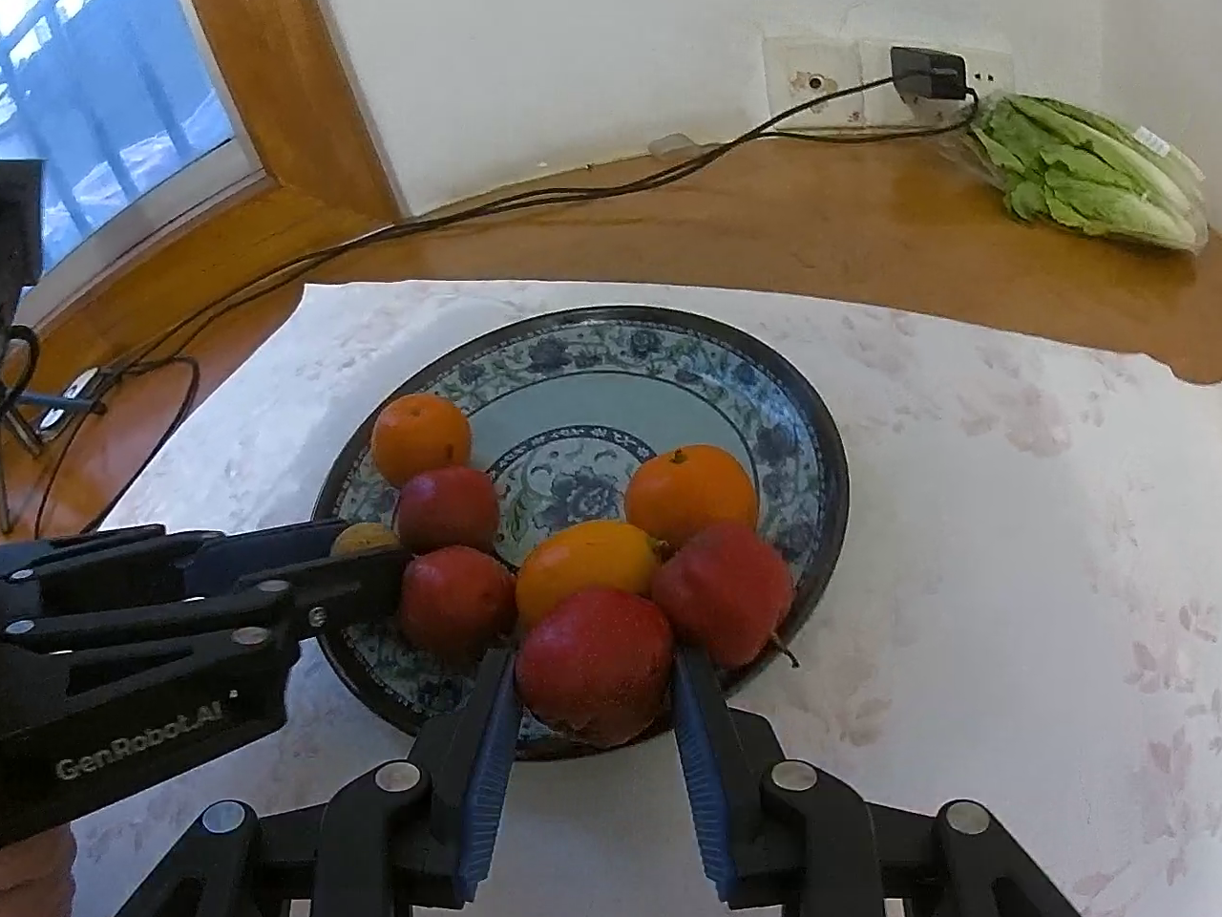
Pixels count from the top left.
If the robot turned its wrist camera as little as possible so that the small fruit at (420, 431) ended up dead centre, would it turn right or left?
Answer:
Left
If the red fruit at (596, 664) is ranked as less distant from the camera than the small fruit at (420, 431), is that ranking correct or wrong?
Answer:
Correct
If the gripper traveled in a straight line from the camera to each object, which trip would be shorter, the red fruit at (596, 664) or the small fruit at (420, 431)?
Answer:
The red fruit
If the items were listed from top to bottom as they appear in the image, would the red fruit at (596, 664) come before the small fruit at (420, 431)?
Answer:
No
